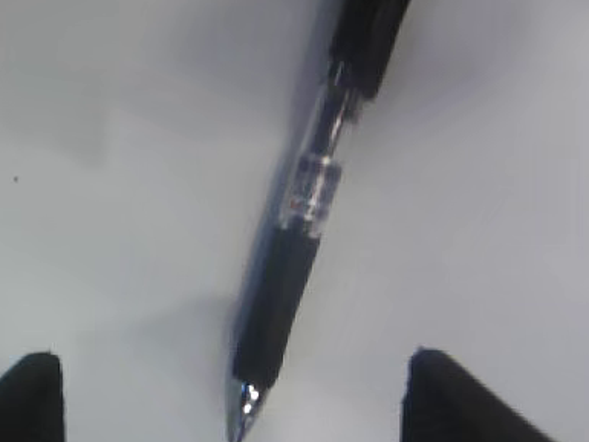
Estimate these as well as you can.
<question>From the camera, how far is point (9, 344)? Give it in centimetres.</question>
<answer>18.5 centimetres from the camera.</answer>
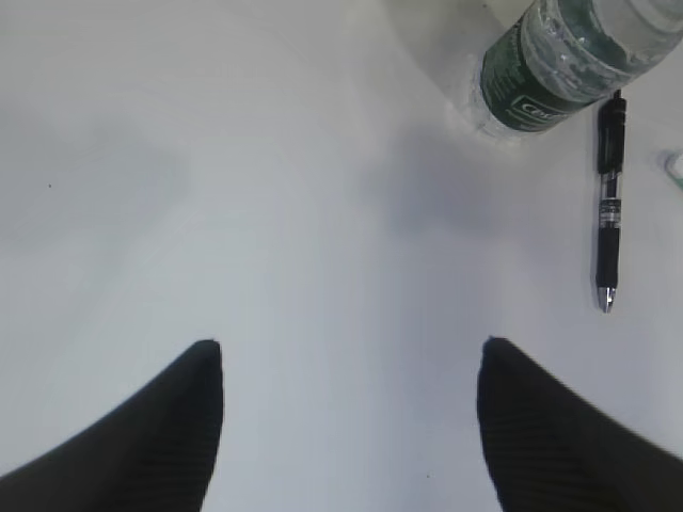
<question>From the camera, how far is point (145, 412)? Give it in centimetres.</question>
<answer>8.7 centimetres from the camera.</answer>
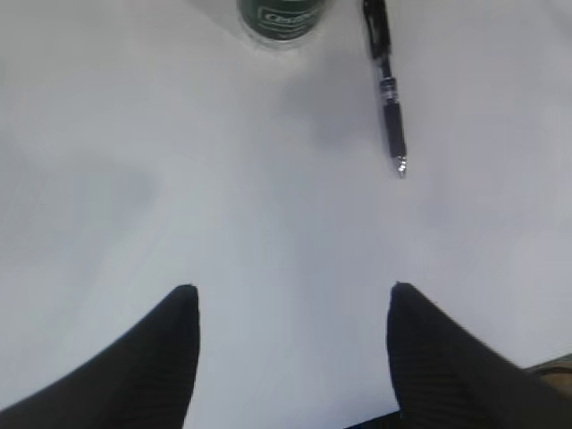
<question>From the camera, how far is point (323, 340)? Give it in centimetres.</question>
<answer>31.4 centimetres from the camera.</answer>
